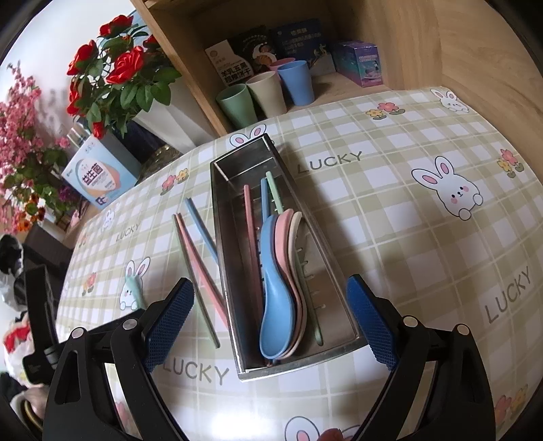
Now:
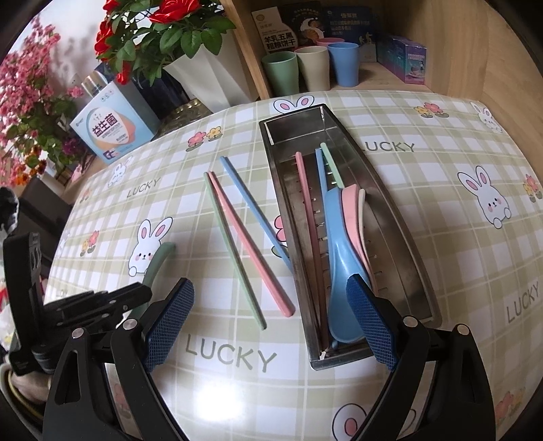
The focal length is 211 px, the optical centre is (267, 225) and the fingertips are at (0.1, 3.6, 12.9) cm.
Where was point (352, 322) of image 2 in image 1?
[278, 339]
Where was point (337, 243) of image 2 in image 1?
[266, 269]
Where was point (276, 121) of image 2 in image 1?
[224, 160]
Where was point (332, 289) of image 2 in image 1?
[265, 311]
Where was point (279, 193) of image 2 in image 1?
[217, 230]
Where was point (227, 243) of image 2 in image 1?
[189, 276]
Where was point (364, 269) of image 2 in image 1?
[290, 291]
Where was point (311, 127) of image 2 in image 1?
[259, 157]
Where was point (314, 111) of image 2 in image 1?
[258, 142]
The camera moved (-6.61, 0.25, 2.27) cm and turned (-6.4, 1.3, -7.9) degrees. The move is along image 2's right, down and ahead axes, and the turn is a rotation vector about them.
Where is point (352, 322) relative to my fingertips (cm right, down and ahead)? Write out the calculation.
In image 1: (278, 339)
Lens distortion: too large to triangulate
Depth: about 12.5 cm
Right of the camera: about 5.8 cm
Down from the camera: about 6.6 cm
Offset = (right, down, depth) - fingertips = (5.8, 6.6, 12.5) - (0.1, 3.6, 12.9) = (5.7, 3.0, -0.4) cm
Is that point where the fingertips would close? no
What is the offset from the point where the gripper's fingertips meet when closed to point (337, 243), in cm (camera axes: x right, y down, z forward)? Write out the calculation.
In image 1: (266, 269)
Lens distortion: small
With the camera's turn undone = (266, 269) rotated by (6.4, -1.3, 7.9) degrees = (257, 244)
Disparity in x = 257 - 337 = -80 px
Pixels from centre = 257 - 267 = -10 px
Depth = (focal length * move right - pixels from centre * move ahead) / disparity = (211 * (-6.61) - (-10) * 2.27) / (-80) = (-1394.71 - (-22.7)) / (-80) = -1372.01 / (-80) = 17.2 cm
Right of the camera: about 5.9 cm
Down from the camera: about 1.5 cm
Offset = (right, down, depth) - fingertips = (5.9, 1.5, 17.2) - (0.1, 3.6, 12.9) = (5.8, -2.1, 4.3) cm
Is that point where the fingertips would close? no
